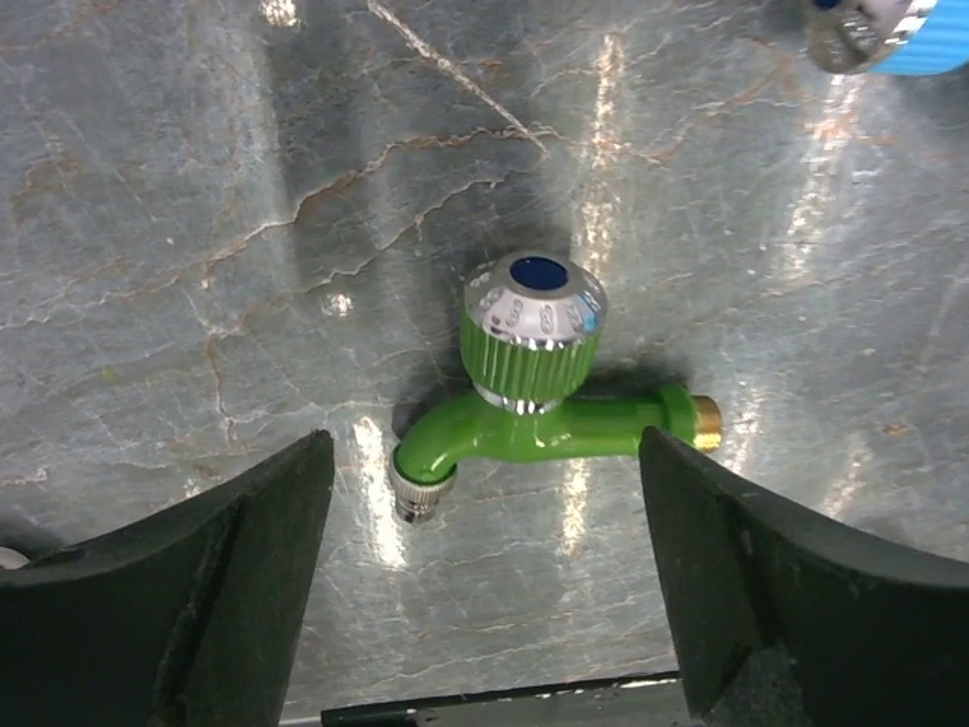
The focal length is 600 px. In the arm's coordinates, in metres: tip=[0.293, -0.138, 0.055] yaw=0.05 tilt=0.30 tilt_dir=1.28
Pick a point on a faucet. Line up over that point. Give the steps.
Faucet: at (533, 314)
Spot straight below the gripper: (480, 396)
Offset right in the picture ≈ 0.013 m
Offset up in the picture ≈ 0.028 m
Picture right, in the arm's axes = (cos(yaw), sin(yaw)) = (cos(0.05), sin(0.05)) = (0.999, 0.050)
Picture up, in the arm's axes = (-sin(yaw), cos(yaw)) = (-0.050, 0.999)
Move = offset right × picture right + offset up × picture up = 0.013 × (0.999, 0.050) + 0.028 × (-0.050, 0.999) = (0.012, 0.029) m
Goal = tip + move = (0.293, -0.138) + (0.012, 0.029) = (0.305, -0.109) m
Length of the move = √(0.012² + 0.029²) = 0.031 m
Already lined up (within 0.02 m)? 0.031 ≥ 0.02, so no
